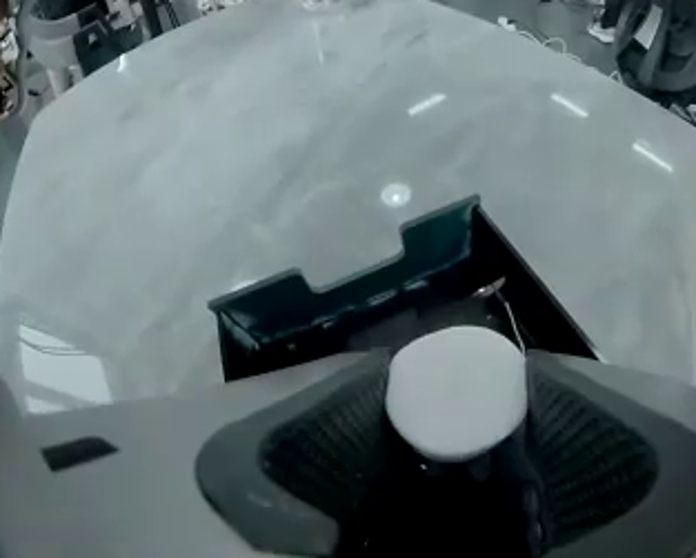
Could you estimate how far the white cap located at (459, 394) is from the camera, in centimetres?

9.6 centimetres

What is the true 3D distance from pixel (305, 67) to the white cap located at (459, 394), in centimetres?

41.1 centimetres

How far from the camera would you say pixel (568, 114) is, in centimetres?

26.7 centimetres

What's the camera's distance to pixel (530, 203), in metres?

0.232 metres

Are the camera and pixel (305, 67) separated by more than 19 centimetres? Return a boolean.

True

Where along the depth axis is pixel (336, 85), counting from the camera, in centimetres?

34.4 centimetres

